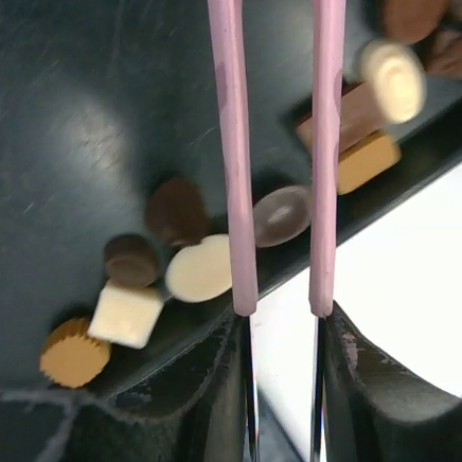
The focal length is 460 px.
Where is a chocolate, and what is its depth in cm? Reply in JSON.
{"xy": [176, 215], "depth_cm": 19.3}
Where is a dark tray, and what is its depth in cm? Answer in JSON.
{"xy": [27, 101], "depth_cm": 17.9}
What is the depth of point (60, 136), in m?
0.188
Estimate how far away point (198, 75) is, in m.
0.190
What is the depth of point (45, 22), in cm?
17.0
